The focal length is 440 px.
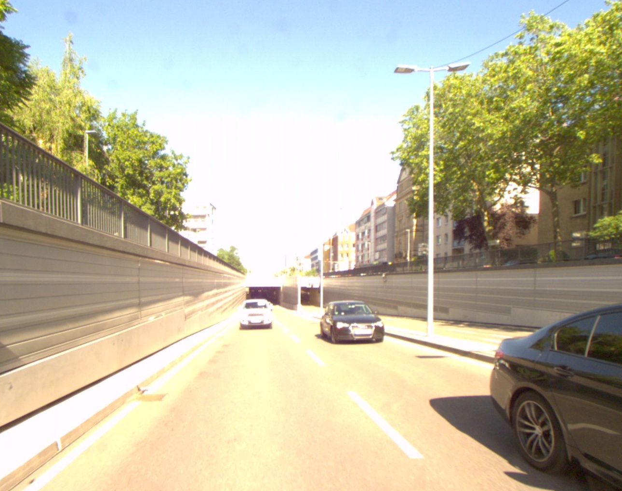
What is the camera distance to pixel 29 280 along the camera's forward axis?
4.96 m

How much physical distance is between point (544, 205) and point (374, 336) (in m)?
38.9

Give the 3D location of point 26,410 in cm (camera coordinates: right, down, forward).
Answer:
(-337, 193, 458)

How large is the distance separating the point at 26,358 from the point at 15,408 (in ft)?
1.90

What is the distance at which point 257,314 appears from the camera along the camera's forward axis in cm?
2333

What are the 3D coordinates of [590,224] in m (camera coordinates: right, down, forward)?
(23.21, -1.41, 41.21)

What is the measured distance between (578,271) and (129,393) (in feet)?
66.9

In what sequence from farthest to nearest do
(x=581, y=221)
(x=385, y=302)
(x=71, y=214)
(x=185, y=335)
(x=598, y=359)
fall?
1. (x=385, y=302)
2. (x=581, y=221)
3. (x=185, y=335)
4. (x=71, y=214)
5. (x=598, y=359)

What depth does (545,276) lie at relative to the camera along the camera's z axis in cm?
2319

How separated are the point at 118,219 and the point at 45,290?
13.2ft

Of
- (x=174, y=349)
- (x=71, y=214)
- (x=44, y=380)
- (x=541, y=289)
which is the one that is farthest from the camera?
(x=541, y=289)

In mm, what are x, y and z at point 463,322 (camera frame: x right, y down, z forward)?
(10021, 5363, 30765)

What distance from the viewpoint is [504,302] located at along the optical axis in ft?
87.3

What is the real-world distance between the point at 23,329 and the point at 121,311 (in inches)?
148

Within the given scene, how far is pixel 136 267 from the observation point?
9.67 meters

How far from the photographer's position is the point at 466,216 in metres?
51.5

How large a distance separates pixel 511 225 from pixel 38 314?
5011 centimetres

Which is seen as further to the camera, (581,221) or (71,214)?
(581,221)

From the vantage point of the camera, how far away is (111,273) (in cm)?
798

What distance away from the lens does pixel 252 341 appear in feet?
56.3

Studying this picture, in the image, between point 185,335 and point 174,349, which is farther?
point 185,335

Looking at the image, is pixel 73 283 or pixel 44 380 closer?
pixel 44 380

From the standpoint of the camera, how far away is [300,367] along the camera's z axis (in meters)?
10.2
